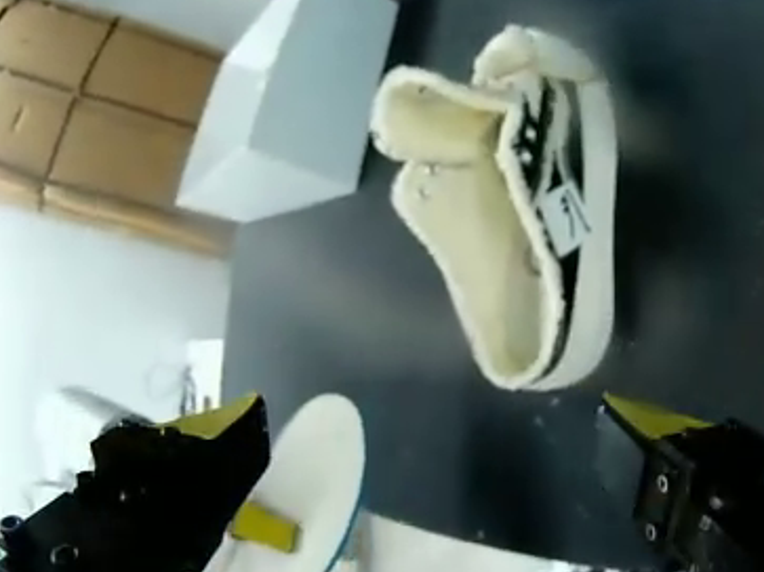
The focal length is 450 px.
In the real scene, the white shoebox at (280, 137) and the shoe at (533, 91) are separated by thirty centimetres, point to point.
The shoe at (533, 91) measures twelve centimetres across.
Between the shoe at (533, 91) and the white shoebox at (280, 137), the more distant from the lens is the white shoebox.
